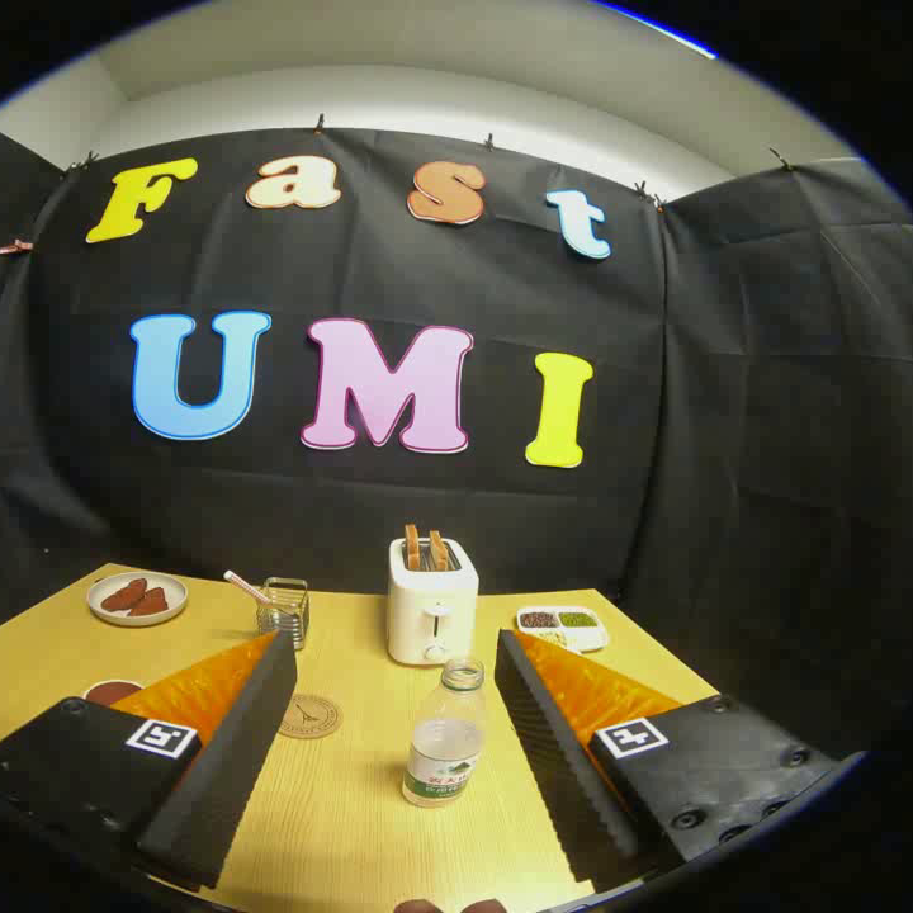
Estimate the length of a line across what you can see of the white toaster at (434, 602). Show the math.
Real span: about 12.4 cm
Edge pixels: (387, 602), (476, 602)
Apparent span = 476 - 387 = 89 px
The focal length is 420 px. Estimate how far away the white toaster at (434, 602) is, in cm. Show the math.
Distance from the camera = focal length * real span / apparent span = 420 * 12.4 / 89 = 58.5 cm
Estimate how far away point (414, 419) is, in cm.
85.2
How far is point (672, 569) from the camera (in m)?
0.898
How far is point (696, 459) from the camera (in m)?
0.873
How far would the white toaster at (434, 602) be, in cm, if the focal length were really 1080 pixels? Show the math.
Distance from the camera = focal length * real span / apparent span = 1080 * 12.4 / 89 = 150.5 cm
